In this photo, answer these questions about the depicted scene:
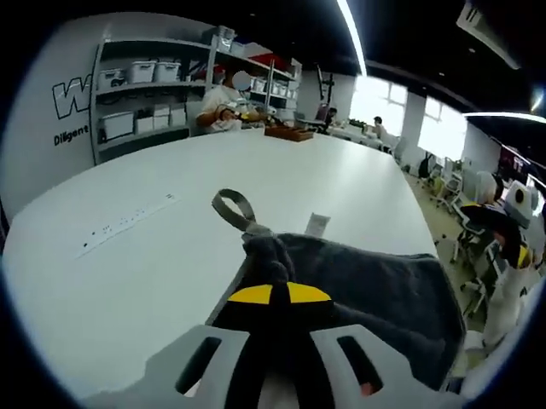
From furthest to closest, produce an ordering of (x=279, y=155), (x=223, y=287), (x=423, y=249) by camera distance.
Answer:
(x=279, y=155) > (x=423, y=249) > (x=223, y=287)

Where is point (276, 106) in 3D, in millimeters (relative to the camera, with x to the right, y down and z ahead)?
(6, -2486, 4152)

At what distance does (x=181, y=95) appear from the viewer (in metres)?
2.072

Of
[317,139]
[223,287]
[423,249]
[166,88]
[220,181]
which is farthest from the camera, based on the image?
[166,88]

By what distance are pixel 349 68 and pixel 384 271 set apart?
20.289 ft

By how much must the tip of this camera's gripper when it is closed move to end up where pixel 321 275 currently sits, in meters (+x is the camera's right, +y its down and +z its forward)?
(0.062, 0.046, 0.100)

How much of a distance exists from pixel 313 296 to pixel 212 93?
167.6 centimetres

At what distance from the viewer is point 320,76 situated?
1.530 meters

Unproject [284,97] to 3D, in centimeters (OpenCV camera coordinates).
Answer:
(19.8, -266.9, 396.4)

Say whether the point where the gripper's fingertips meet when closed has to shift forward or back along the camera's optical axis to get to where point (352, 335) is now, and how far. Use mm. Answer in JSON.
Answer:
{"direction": "back", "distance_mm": 72}

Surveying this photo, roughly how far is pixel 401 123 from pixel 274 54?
420.6 cm

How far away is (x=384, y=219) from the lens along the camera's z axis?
38.7cm

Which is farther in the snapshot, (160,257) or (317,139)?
(317,139)

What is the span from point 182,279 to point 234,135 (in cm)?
105.8

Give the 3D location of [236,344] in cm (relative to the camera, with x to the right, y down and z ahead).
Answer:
(-1.5, 5.2, 5.1)

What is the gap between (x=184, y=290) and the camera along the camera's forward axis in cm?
18.0

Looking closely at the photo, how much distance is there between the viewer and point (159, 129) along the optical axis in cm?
177.4

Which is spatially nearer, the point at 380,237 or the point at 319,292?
the point at 319,292

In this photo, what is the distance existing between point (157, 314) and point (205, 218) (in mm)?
197

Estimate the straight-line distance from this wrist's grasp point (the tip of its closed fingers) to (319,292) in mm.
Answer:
44

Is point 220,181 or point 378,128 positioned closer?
point 220,181

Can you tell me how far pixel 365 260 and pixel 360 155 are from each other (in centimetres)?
98.9

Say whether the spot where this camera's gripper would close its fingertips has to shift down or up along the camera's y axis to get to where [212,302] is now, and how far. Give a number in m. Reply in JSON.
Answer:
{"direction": "down", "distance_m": 0.063}

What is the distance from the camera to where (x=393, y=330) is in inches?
5.52

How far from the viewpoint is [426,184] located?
3.735 m

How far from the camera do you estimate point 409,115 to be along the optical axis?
3.979 metres

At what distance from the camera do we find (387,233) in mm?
334
